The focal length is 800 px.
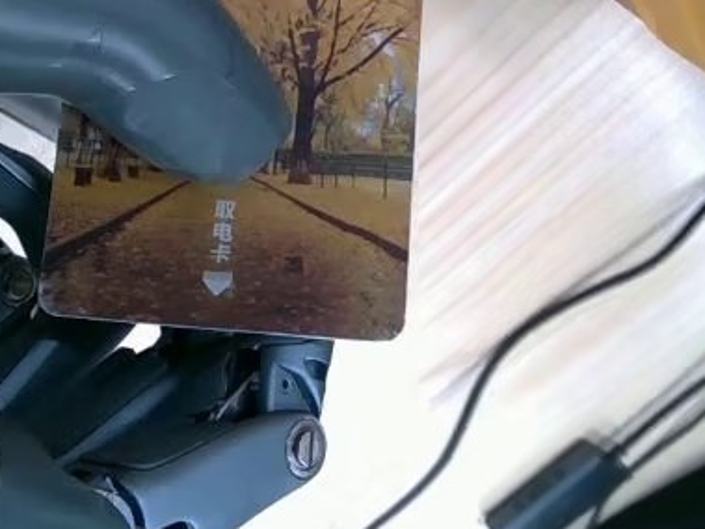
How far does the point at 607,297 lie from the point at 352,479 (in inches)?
5.04

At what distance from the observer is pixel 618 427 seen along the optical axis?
0.422 m

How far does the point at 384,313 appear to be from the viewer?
131 mm

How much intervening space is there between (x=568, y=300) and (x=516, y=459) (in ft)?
0.344

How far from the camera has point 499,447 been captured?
38.0 centimetres

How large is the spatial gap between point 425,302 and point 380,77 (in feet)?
0.537

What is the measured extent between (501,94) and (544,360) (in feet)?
0.467

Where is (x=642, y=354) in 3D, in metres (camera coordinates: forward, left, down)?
(0.383, -0.130, 0.041)

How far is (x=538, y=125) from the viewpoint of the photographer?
260mm

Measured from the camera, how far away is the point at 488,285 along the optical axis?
298 mm

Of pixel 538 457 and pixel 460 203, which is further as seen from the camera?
pixel 538 457

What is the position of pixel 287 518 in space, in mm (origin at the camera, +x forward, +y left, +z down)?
(332, 28, 105)

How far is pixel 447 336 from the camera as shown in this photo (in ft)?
1.004

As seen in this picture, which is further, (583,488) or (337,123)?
(583,488)

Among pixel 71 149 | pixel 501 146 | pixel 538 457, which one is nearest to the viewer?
pixel 71 149

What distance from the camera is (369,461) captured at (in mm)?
334

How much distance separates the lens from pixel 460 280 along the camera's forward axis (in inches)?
11.37

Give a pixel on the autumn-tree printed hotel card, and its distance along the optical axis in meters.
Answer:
(330, 81), 0.129 meters
